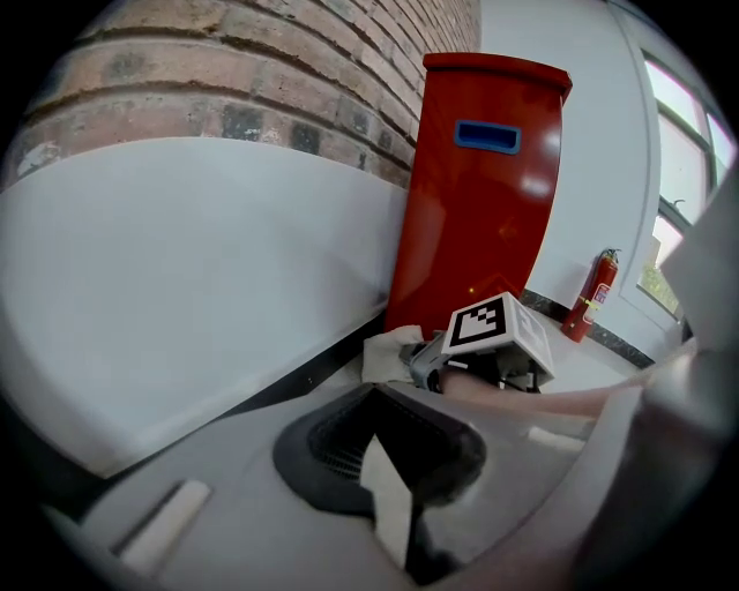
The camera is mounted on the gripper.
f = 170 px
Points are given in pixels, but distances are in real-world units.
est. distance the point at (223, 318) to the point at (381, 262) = 26.6 cm.
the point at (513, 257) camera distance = 17.5 cm.
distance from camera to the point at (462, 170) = 17.4 cm.
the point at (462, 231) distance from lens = 20.2 cm.
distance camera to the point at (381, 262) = 32.9 cm.
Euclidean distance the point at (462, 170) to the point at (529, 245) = 12.3 cm.
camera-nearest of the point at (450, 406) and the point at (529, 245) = The point at (450, 406).
